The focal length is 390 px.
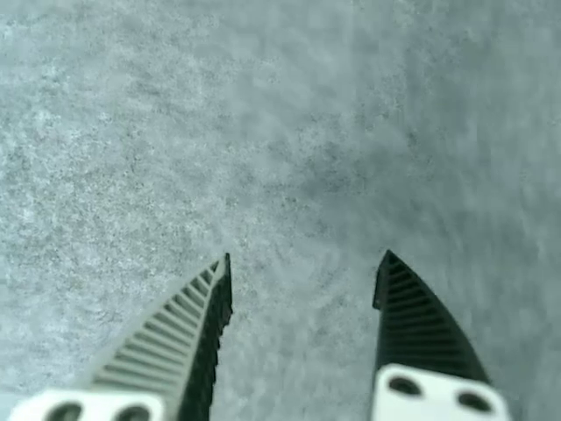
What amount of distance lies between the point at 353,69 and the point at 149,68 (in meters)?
0.091

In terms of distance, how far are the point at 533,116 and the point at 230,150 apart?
0.141 m

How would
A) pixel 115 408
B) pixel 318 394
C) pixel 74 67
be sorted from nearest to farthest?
pixel 115 408 < pixel 74 67 < pixel 318 394

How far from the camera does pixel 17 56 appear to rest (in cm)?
17.4

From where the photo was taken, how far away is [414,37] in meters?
0.178

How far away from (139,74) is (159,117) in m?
0.020

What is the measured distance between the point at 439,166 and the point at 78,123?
16.5 cm

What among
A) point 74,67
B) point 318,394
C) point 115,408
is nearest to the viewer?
point 115,408

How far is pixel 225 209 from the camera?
0.183m

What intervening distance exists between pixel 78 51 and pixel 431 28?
157 millimetres

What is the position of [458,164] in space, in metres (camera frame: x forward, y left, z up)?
(0.185, -0.083, 0.021)

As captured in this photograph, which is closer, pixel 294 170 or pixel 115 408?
pixel 115 408

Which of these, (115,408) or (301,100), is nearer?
(115,408)

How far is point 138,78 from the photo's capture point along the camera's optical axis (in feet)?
0.579

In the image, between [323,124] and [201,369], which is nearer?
[201,369]

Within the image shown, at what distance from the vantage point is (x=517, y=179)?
0.187 m

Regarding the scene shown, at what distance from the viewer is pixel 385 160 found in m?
0.183

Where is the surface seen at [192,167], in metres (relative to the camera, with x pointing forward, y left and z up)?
(0.181, 0.040, 0.019)

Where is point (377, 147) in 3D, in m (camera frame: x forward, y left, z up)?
(0.182, -0.045, 0.028)

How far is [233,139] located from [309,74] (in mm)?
45

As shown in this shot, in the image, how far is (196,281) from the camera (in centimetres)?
11.1

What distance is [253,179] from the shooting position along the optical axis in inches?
7.17

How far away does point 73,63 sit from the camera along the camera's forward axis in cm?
17.5
